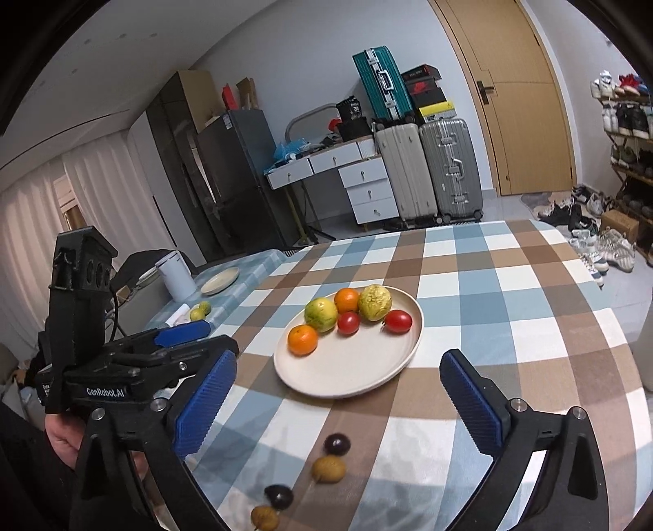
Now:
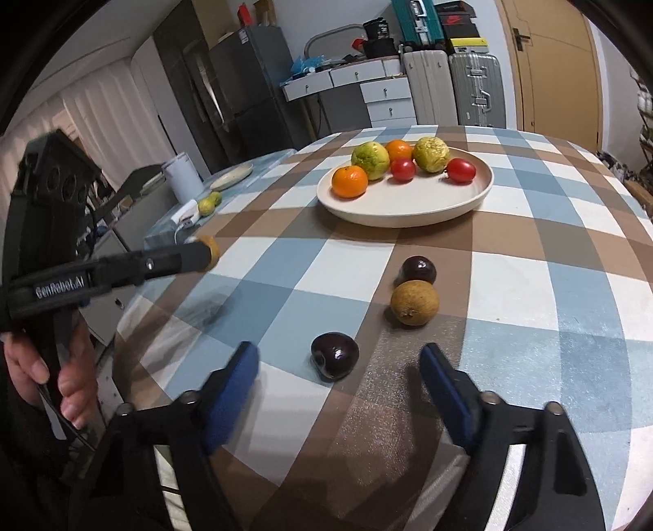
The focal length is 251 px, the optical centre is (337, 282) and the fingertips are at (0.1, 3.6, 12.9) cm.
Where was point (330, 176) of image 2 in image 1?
[286, 333]
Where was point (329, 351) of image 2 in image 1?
[272, 497]
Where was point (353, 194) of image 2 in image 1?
[305, 351]
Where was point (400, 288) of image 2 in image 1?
[317, 462]
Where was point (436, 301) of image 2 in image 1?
[339, 473]
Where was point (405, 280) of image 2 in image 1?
[324, 454]
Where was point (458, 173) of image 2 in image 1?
[396, 325]
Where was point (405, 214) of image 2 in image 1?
[332, 395]
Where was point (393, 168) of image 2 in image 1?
[339, 323]
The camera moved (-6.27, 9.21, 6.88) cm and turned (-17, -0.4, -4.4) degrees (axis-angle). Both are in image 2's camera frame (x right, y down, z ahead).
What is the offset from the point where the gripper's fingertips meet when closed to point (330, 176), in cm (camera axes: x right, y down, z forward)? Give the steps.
Same point in image 1: (286, 333)
Lens distortion: too large to triangulate
Depth by eye ≈ 30.0 cm
Right of the camera ≈ -1.0 cm
Down from the camera ≈ -13.5 cm
Offset = (right, down, depth) - fingertips = (-1.0, -13.5, 30.0) - (0.1, 3.6, 12.9) = (-1.1, -17.1, 17.1) cm
Between the fingers? no
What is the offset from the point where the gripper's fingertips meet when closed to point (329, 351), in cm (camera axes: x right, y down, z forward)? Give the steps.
Same point in image 1: (272, 497)
Lens distortion: too large to triangulate
Depth by eye ≈ 12.9 cm
Right of the camera = (x - centre x) · depth / focal length = (329 - 337) · 12.9 / 251 = -0.4 cm
Down from the camera = (y - centre y) · depth / focal length = (351 - 282) · 12.9 / 251 = 3.5 cm
Offset = (right, down, depth) - fingertips = (-0.4, 3.5, 12.9) - (0.1, 3.6, 12.9) = (-0.5, -0.1, 0.0) cm
Between the fingers? yes
